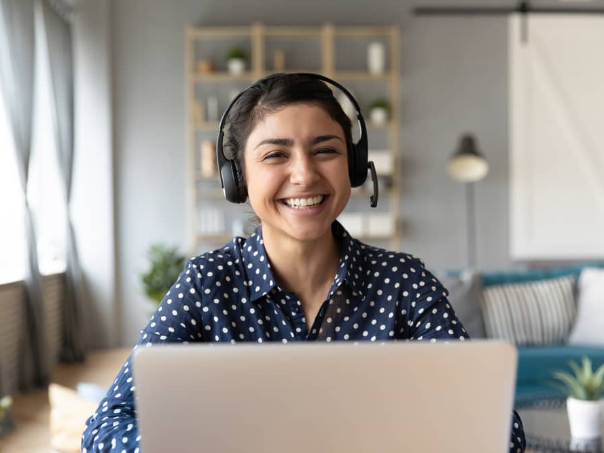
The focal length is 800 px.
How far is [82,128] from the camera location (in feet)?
20.5

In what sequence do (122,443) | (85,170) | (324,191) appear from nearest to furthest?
(122,443), (324,191), (85,170)

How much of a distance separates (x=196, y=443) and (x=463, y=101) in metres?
6.03

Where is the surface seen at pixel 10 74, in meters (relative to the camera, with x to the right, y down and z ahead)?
(-1.72, -0.90, 4.74)

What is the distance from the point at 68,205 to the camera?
5846mm

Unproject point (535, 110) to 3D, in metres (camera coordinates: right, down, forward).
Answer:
(1.89, -0.94, 6.47)

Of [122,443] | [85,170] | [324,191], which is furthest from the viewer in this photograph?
[85,170]

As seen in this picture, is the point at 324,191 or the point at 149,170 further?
the point at 149,170

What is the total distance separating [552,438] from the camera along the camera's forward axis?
2605mm

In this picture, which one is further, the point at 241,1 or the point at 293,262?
the point at 241,1

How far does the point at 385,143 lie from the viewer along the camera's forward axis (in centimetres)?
651

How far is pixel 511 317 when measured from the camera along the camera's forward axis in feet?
14.2

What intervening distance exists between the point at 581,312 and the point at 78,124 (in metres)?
3.96

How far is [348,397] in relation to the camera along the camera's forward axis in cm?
71

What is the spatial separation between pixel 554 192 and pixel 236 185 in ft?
18.0

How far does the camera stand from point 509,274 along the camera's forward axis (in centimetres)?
464

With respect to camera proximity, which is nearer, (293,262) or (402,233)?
(293,262)

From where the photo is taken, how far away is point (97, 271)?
20.7 feet

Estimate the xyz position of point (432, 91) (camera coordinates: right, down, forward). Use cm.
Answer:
(105, -109, 647)

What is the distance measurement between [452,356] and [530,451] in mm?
2755

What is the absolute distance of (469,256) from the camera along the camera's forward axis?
6459 mm

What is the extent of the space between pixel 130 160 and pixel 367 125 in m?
1.92

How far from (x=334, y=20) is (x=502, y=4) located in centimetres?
136
